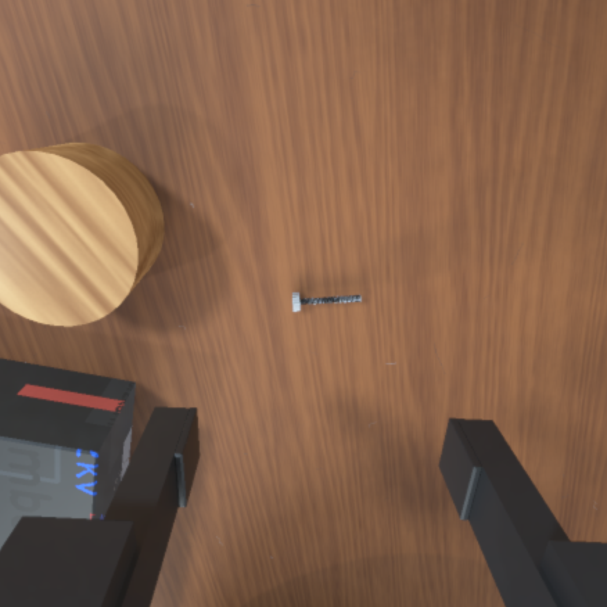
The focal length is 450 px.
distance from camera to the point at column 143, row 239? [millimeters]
~138 mm
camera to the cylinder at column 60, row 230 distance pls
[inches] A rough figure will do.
~5 in
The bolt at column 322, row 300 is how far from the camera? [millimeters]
~173 mm
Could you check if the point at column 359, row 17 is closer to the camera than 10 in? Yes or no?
yes
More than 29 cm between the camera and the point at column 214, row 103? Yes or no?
no
